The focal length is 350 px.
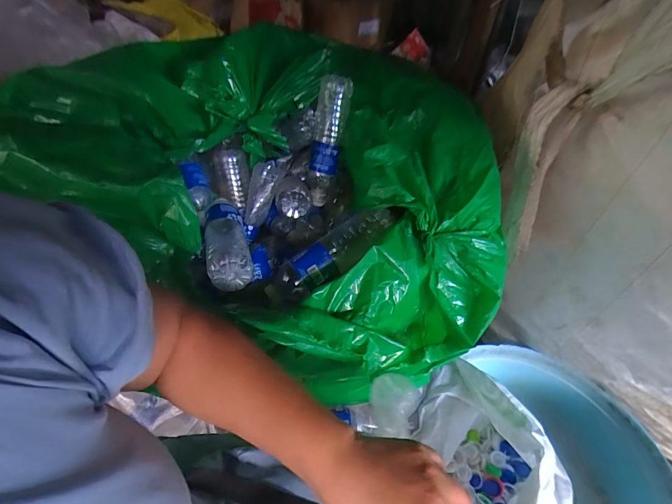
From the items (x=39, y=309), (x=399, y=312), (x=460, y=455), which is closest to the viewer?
(x=39, y=309)

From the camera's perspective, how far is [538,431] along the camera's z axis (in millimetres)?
614

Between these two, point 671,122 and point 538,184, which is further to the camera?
point 538,184

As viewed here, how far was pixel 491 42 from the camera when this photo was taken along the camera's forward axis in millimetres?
1369

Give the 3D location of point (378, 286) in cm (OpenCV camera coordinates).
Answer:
(5.3, 4.3, 44.0)

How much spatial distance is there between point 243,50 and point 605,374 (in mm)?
1033

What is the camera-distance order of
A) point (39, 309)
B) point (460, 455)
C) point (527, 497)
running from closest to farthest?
point (39, 309), point (527, 497), point (460, 455)

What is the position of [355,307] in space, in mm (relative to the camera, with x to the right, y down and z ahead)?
(23, 68, 433)

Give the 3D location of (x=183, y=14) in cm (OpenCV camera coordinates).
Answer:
(-61.8, -96.1, 143.1)

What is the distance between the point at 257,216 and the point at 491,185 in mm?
381

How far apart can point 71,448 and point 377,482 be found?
7.52 inches

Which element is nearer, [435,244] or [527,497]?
[435,244]

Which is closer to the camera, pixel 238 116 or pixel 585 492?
pixel 238 116

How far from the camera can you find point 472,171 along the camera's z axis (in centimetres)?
53.6

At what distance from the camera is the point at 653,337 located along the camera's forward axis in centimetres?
62.8

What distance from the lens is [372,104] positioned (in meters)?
0.614

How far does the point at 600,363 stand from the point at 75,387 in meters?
0.949

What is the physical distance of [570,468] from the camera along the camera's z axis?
2.978 feet

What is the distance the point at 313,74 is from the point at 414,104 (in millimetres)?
207

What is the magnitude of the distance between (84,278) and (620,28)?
70.3 cm

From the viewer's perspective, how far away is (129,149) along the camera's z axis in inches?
20.18

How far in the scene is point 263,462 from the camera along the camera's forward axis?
420 millimetres

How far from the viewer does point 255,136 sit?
674mm
